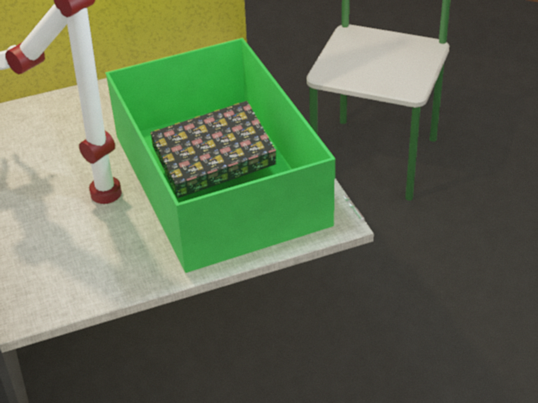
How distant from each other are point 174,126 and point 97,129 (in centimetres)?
23.6

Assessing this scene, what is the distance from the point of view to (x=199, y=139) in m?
2.553

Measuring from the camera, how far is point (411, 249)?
3.479m

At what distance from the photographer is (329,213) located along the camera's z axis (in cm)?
244.4

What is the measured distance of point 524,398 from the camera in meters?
2.979

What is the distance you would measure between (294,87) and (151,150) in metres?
1.627

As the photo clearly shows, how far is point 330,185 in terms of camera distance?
2.385 metres

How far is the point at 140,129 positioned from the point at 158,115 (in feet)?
0.215

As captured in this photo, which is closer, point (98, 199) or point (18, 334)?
point (18, 334)

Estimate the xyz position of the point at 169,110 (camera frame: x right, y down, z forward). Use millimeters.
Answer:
(-285, -261, 2799)

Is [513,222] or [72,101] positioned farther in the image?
[513,222]

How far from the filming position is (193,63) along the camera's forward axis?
8.967ft

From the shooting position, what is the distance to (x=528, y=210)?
3.614 metres

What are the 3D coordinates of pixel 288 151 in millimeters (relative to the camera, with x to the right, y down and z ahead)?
(53, -135, 2632)

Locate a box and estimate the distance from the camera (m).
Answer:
[213,149], 2.534 m

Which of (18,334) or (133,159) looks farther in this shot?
(133,159)

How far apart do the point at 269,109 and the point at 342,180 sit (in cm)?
113.9

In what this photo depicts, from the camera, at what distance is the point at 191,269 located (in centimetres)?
237.0
